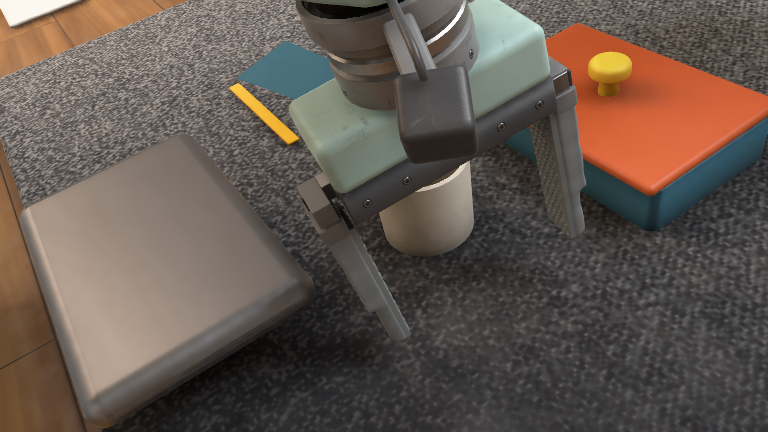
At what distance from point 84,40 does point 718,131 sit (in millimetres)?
788

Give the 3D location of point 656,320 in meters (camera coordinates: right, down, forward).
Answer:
(0.162, 0.062, 0.387)

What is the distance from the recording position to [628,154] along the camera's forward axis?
431mm

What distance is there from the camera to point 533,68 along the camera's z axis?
285 mm

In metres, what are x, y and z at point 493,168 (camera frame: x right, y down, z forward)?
(0.087, -0.038, 0.514)

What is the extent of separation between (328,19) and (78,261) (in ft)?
0.871

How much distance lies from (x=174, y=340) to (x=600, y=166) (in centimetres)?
28.8

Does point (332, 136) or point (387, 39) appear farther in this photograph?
point (332, 136)

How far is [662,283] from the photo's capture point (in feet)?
1.330

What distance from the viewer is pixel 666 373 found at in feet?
1.183

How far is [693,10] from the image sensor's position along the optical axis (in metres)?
0.636

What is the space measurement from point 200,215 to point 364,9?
0.764ft

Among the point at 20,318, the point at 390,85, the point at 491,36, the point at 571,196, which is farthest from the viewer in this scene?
the point at 20,318

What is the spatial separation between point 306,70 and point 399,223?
0.961ft

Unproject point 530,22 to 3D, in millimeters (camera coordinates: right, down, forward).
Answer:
(63, -83, 279)

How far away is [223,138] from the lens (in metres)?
0.614

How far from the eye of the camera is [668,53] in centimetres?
58.9

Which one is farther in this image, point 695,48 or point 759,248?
point 695,48

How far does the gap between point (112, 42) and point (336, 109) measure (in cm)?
65.4

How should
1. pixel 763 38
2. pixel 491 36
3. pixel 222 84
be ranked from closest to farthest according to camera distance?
pixel 491 36, pixel 763 38, pixel 222 84

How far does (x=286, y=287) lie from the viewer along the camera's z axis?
1.207ft

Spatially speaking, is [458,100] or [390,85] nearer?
[458,100]

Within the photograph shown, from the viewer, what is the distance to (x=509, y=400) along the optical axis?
14.38 inches
